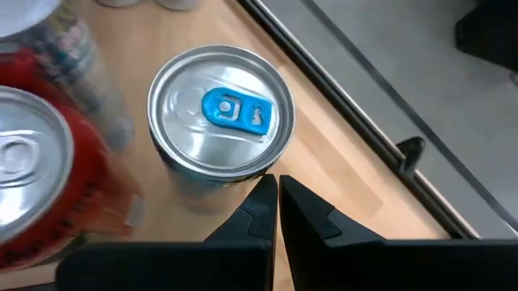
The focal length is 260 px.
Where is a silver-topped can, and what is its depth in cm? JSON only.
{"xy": [222, 107], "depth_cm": 11.4}
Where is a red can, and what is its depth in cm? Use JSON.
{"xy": [65, 196], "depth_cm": 8.7}
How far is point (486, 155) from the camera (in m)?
1.616
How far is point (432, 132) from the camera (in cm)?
158.9
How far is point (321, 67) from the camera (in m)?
0.467
